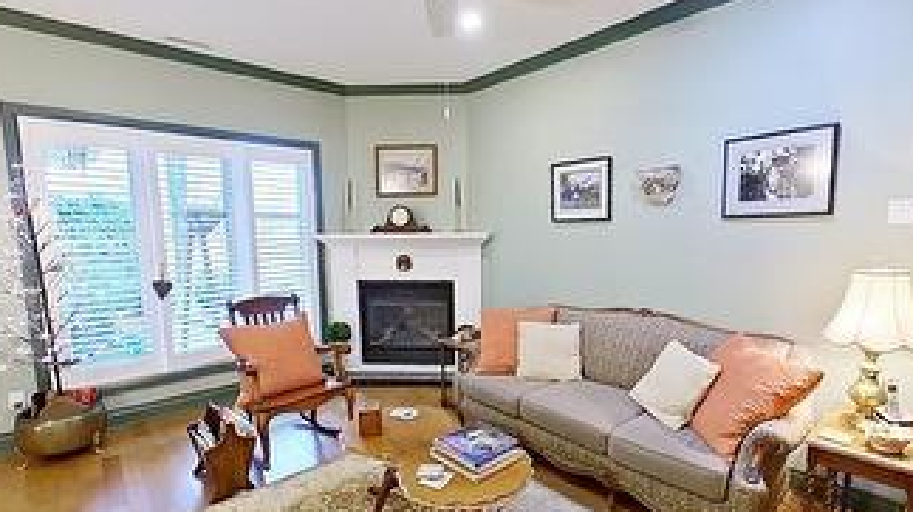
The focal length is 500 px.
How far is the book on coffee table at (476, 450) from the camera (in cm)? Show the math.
Endpoints: (434, 451), (518, 441)
Physical size ≈ 37.0 cm
Size in the image = √((518 - 434)² + (451 - 441)²) = 85 px
Depth = focal length × physical size / size in the image = 500 × 37.0 / 85 = 217.6 cm
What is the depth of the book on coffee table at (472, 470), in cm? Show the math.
Endpoints: (429, 455), (528, 455)
Physical size ≈ 41.3 cm
Size in the image = 528 - 429 = 99 px
Depth = focal length × physical size / size in the image = 500 × 41.3 / 99 = 208.6 cm
